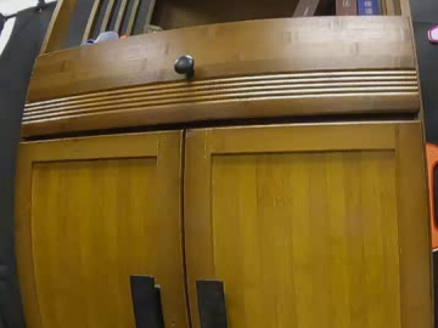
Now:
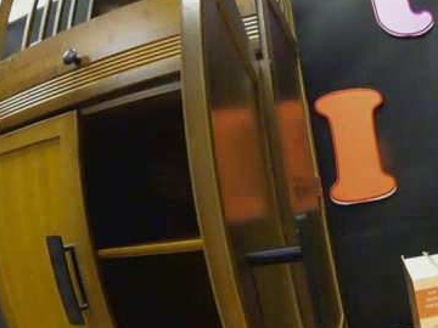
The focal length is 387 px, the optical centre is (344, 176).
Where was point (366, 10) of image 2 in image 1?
[437, 63]
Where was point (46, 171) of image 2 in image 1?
[129, 193]
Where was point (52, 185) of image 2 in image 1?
[136, 210]
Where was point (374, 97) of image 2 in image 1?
[436, 153]
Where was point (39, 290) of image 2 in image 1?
[95, 327]
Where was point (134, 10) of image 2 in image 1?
[266, 29]
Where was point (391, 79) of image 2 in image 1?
out of view
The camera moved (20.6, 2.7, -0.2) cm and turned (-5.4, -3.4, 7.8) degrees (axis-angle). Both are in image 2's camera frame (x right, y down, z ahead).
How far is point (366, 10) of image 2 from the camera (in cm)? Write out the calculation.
Match in image 1: (437, 63)
Lens distortion: too large to triangulate
Estimated depth ≈ 98.9 cm
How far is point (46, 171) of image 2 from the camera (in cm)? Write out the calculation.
Match in image 1: (129, 193)
Lens distortion: too large to triangulate
Estimated depth ≈ 45.8 cm
